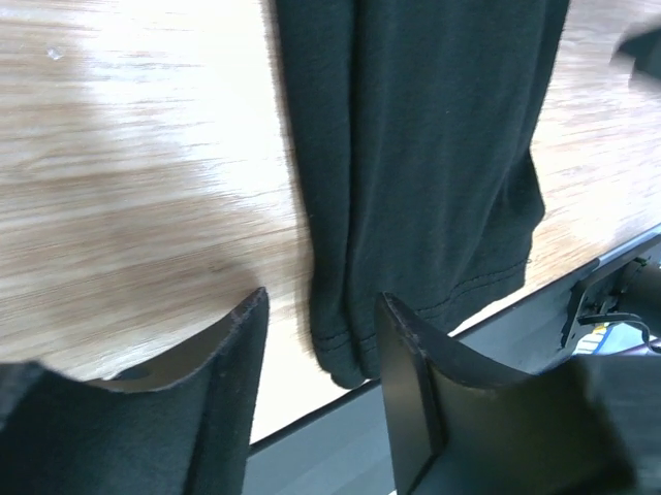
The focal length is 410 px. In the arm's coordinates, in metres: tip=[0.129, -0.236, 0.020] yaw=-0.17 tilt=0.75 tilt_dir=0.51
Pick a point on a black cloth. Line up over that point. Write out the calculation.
Black cloth: pixel (416, 97)
Going straight down, the gripper lands at: (300, 283)
Offset right in the image: about 0.050 m
Offset up in the image: about 0.067 m
Image right, in the arm's axes = (cos(yaw), sin(yaw)) = (cos(-0.17), sin(-0.17)) = (0.986, -0.169)
Image up, in the arm's axes = (-sin(yaw), cos(yaw)) = (0.169, 0.986)
Move = offset right * image right + offset up * image up = 0.050 * (0.986, -0.169) + 0.067 * (0.169, 0.986) = (0.061, 0.058) m
Goal = tip + move = (0.129, -0.236) + (0.061, 0.058) = (0.190, -0.178) m
Length of the move = sqrt(0.061^2 + 0.058^2) = 0.084 m
Lined up already (within 0.02 m)? 0.084 >= 0.02, so no
